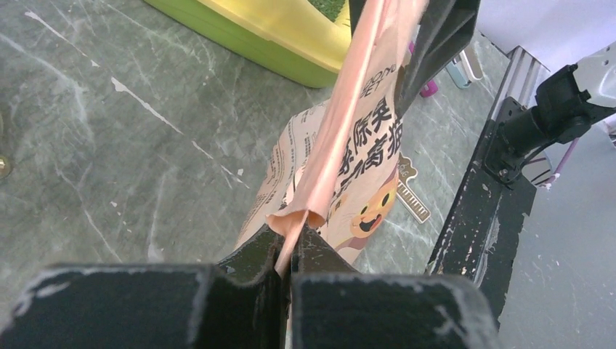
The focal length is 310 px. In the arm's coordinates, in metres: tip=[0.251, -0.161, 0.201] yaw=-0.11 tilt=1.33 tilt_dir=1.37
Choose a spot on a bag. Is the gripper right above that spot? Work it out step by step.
Bag: at (330, 181)
Going straight down, the gripper lands at: (294, 213)
Error right in the image ≈ -0.002 m
Error up in the image ≈ -0.002 m
Image right, in the arm's axes = (cos(yaw), sin(yaw)) = (cos(-0.11), sin(-0.11)) = (0.994, -0.110)
Image up, in the arm's axes = (-sin(yaw), cos(yaw)) = (0.110, 0.994)
Move = error right × image right + error up × image up = -0.002 × (0.994, -0.110) + (-0.002) × (0.110, 0.994) = (-0.002, -0.002) m
Target = tip + move = (0.251, -0.161) + (-0.002, -0.002) = (0.249, -0.163) m
Length of the move = √((-0.002)² + (-0.002)²) = 0.003 m
Lined up (within 0.02 m)? 0.003 < 0.02, so yes
